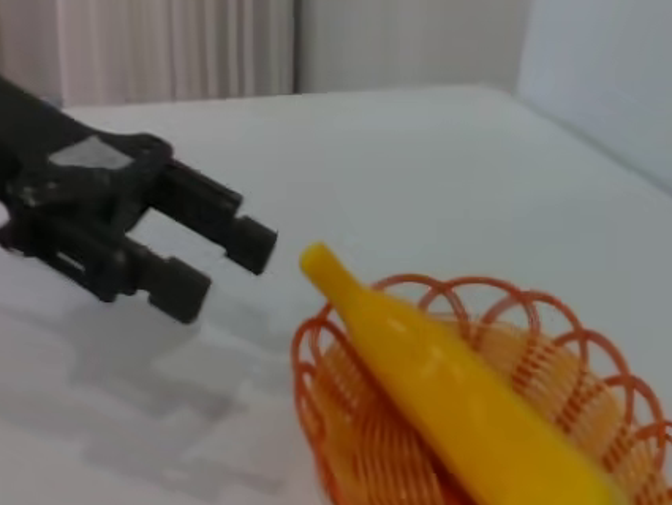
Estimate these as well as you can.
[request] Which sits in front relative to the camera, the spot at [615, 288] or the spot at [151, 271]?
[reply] the spot at [151, 271]
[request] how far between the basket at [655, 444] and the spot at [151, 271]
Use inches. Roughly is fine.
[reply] 7 inches
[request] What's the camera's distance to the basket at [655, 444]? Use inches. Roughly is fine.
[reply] 13 inches
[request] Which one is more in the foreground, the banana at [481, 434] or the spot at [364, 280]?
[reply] the banana at [481, 434]
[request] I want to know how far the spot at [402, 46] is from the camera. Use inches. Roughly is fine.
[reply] 55 inches
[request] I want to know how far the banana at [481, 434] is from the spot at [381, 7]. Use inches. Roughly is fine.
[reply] 48 inches
